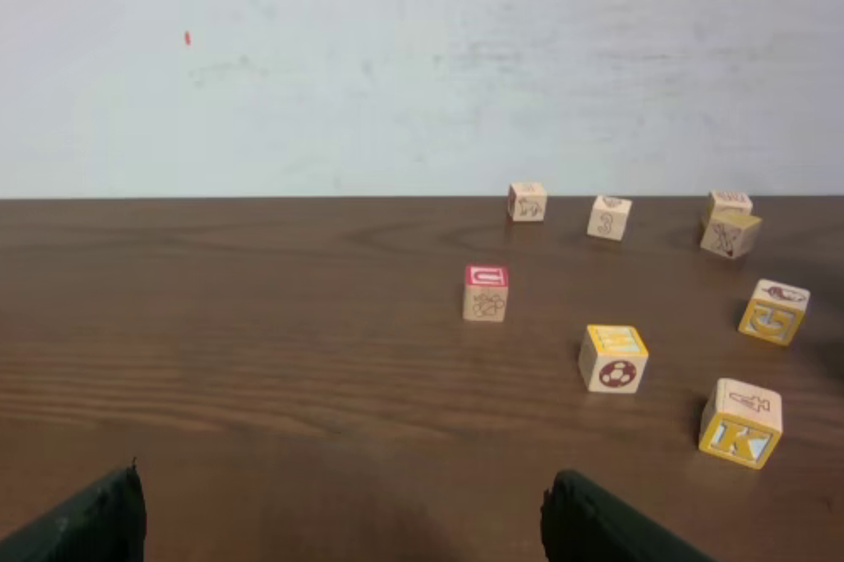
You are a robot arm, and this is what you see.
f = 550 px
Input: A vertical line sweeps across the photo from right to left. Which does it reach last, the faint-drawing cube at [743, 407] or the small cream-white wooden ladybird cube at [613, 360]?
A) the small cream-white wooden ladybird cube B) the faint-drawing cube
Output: A)
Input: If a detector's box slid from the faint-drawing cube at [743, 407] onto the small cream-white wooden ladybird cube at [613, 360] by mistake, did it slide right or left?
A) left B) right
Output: A)
